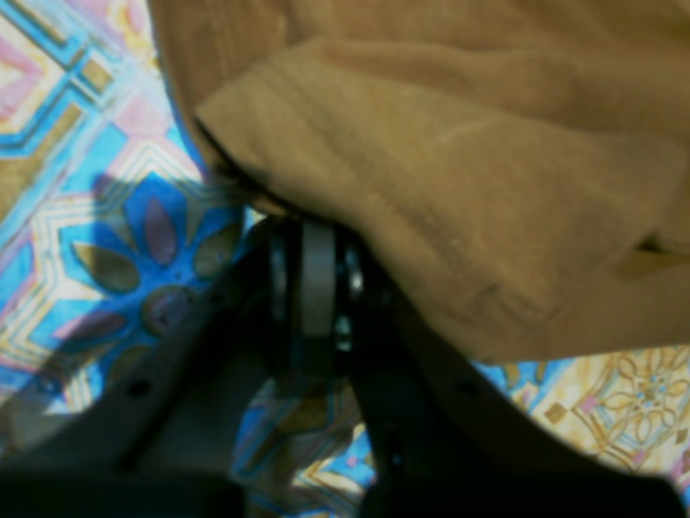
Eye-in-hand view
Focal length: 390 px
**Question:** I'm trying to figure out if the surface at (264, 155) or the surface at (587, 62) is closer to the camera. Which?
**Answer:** The surface at (264, 155)

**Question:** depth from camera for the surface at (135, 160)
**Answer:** 9.8 centimetres

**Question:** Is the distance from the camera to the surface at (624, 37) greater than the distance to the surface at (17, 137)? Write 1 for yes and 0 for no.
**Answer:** 1

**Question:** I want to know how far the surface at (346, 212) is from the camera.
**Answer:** 9.8 centimetres

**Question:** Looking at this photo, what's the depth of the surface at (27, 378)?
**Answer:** 10.0 centimetres

